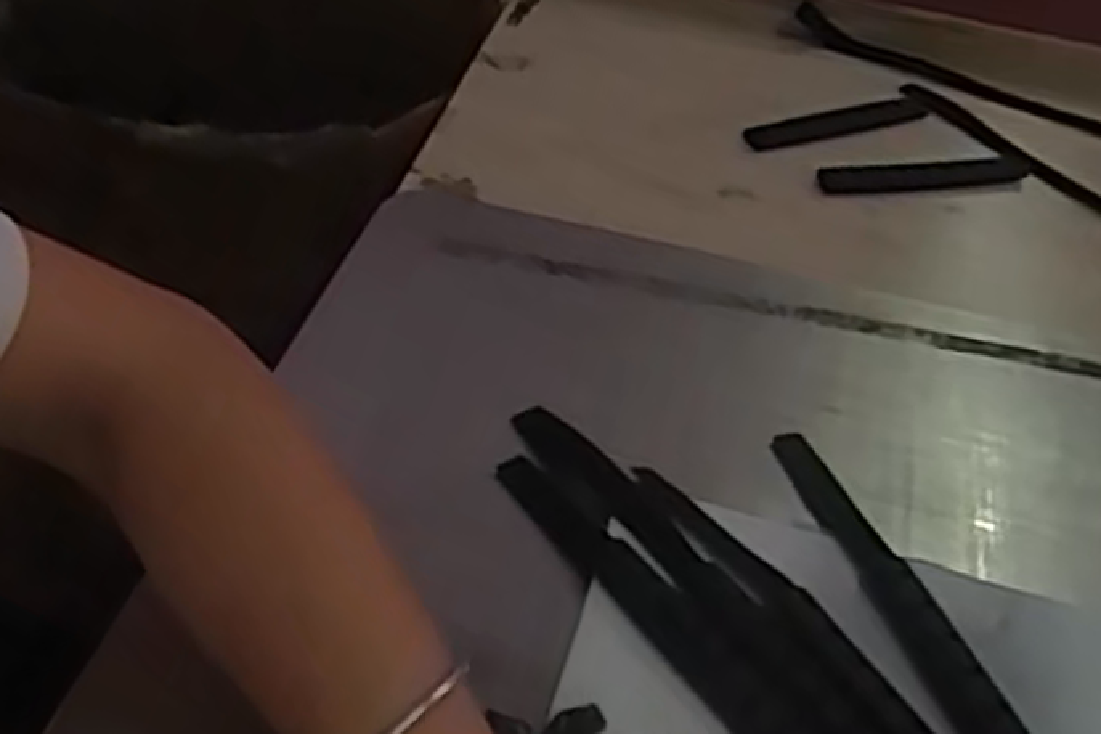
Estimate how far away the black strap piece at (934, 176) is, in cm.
65.9
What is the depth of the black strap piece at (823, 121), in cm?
69.1
